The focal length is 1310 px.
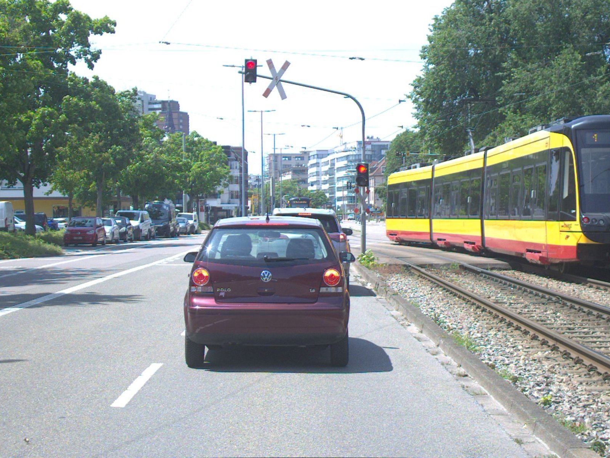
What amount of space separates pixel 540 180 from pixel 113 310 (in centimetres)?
1479

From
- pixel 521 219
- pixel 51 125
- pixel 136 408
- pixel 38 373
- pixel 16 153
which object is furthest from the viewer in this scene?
pixel 51 125

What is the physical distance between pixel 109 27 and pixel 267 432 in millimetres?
56092

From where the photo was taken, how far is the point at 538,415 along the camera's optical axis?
9.44 metres

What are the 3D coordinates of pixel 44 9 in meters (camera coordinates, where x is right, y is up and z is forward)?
(-12.34, 10.34, 61.89)

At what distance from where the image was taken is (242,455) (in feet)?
26.7

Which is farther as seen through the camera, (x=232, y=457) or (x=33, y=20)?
(x=33, y=20)

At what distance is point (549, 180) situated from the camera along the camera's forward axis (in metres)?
30.5

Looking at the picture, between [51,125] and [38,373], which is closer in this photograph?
[38,373]

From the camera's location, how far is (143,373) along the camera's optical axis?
12303 millimetres

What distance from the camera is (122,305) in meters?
21.0

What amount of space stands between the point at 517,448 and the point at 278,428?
1.75 meters

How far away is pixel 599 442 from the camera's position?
28.1ft

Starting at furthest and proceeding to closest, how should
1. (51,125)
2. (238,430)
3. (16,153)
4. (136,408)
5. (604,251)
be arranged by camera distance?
(51,125)
(16,153)
(604,251)
(136,408)
(238,430)

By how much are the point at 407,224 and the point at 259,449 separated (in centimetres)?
5101

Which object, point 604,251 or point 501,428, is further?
point 604,251

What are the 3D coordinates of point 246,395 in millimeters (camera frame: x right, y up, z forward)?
(-495, -1386, 10968)

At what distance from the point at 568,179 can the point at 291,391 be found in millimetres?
18272

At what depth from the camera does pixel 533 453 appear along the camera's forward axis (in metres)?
8.32

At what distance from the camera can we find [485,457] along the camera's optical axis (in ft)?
26.8

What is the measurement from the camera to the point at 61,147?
6178cm

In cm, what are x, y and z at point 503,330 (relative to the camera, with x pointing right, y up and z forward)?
(263, -133, 1730)

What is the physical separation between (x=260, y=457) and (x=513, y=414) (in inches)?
110
